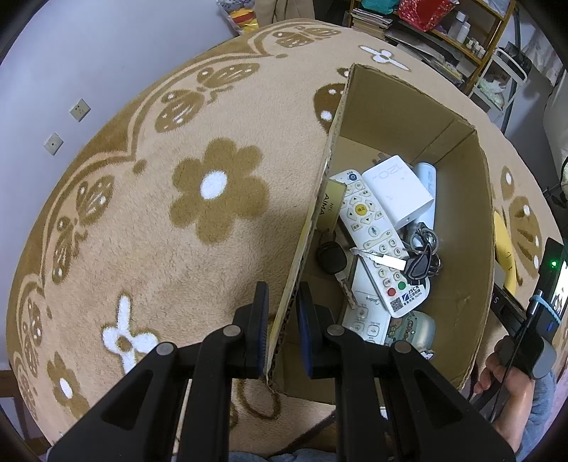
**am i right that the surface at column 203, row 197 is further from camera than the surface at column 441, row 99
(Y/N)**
N

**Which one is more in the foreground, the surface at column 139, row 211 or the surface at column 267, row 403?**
the surface at column 267, row 403

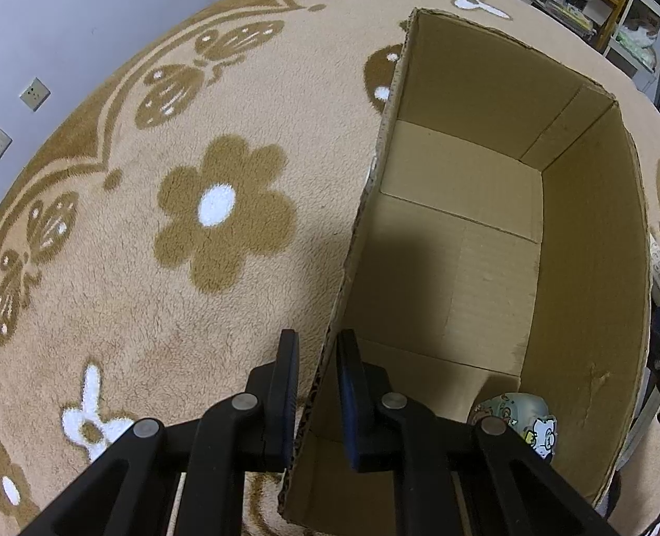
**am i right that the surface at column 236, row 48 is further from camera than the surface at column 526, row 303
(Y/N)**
Y

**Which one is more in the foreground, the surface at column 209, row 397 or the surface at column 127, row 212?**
the surface at column 209, row 397

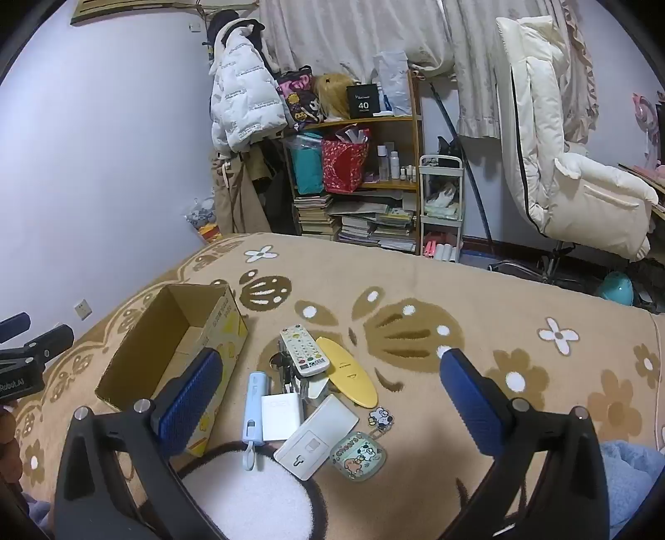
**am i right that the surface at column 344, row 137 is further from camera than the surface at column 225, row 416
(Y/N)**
Y

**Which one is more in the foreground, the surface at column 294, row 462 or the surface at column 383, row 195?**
the surface at column 294, row 462

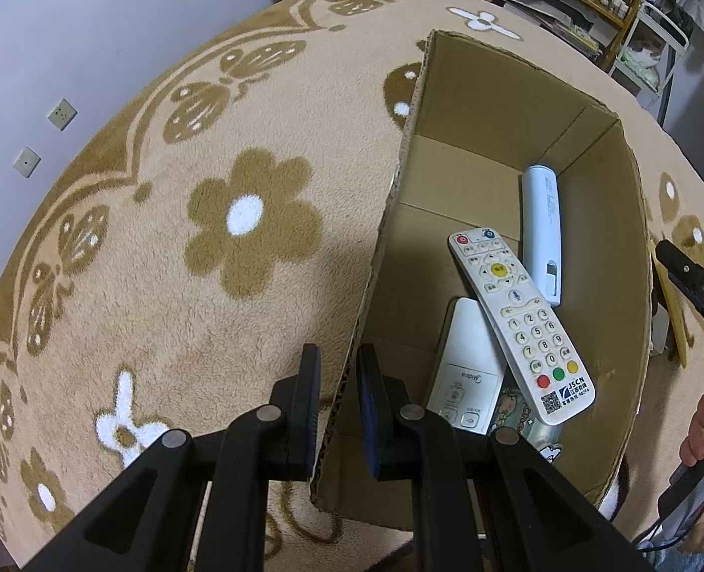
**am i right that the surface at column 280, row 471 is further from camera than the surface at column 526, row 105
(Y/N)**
N

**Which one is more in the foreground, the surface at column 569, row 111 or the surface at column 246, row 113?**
the surface at column 569, row 111

